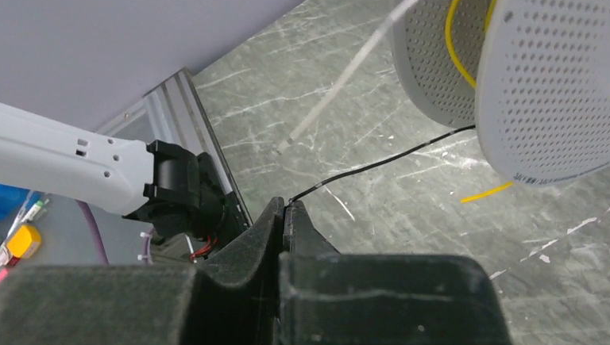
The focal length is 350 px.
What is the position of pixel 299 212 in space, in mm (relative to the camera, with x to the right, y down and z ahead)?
(-2, 15, 126)

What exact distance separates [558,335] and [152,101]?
645 mm

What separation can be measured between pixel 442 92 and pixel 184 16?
478mm

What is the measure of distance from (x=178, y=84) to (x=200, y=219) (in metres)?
0.31

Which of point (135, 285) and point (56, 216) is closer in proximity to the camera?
point (135, 285)

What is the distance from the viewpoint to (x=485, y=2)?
177 mm

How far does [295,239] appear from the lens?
0.317 feet

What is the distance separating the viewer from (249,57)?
22.76 inches

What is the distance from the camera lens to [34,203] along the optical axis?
59.1cm

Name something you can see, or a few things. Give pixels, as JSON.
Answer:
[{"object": "white strand", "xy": [360, 56]}, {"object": "black cable", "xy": [380, 162]}]

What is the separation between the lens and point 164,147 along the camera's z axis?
0.36 m

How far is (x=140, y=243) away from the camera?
0.50 metres

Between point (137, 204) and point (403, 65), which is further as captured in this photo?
point (137, 204)

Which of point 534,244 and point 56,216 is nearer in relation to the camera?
point 534,244

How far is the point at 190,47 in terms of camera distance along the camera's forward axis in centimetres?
59.1

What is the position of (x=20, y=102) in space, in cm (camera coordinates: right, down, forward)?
(-44.5, -10.9, 52.5)

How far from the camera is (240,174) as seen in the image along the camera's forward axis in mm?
494

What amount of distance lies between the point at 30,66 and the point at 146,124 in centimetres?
17.7
